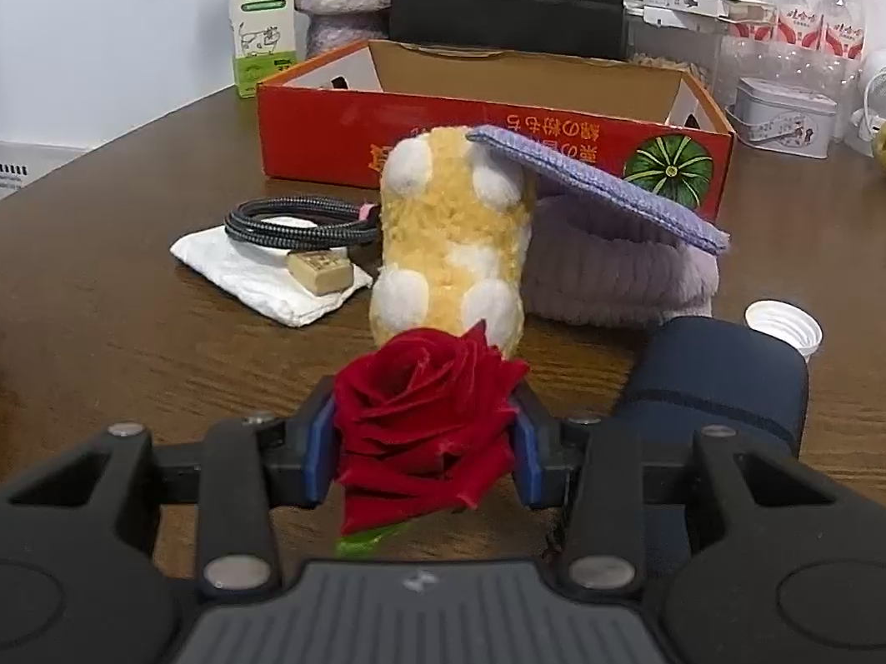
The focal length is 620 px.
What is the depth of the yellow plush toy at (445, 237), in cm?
23.1
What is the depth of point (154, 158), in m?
0.514
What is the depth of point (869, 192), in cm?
48.9
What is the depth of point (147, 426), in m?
0.224
